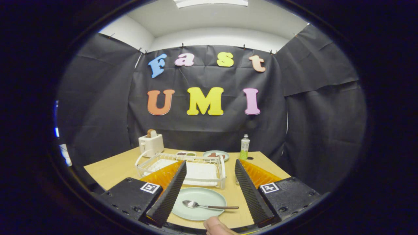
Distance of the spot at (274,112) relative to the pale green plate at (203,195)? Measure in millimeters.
roughly 1055 mm
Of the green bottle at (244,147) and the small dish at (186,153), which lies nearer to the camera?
The green bottle is nearer the lens.
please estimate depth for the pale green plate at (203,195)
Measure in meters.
It's roughly 0.297 m from the lens.
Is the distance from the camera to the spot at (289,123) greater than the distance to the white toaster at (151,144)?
Yes.
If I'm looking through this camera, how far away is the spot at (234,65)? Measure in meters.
About 1.011 m from the camera.
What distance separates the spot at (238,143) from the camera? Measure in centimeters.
Around 98.0 cm.
